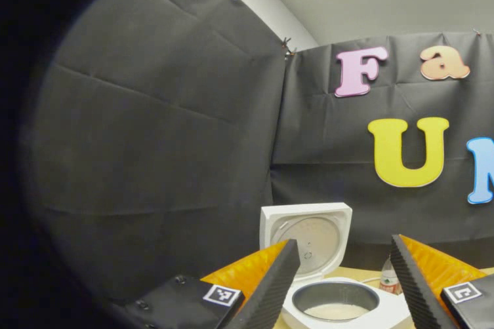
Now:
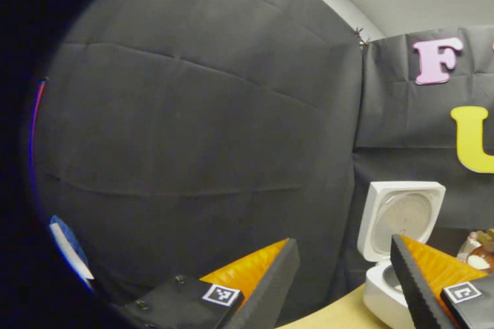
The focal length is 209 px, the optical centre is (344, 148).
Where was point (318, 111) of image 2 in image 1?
[230, 126]
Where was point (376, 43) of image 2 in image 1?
[301, 54]
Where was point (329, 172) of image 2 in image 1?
[244, 190]
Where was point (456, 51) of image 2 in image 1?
[380, 61]
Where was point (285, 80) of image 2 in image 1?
[194, 96]
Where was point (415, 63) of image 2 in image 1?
[336, 74]
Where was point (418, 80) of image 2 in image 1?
[338, 92]
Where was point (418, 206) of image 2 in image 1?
[322, 229]
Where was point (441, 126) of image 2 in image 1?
[360, 140]
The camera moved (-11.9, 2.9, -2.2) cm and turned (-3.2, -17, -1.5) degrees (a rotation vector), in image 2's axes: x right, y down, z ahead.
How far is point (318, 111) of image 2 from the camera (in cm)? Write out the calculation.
Same point in image 1: (230, 126)
Lens distortion: too large to triangulate
Depth ≈ 95.4 cm
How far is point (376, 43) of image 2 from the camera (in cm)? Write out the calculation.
Same point in image 1: (301, 54)
Lens distortion: too large to triangulate
Depth ≈ 131.2 cm
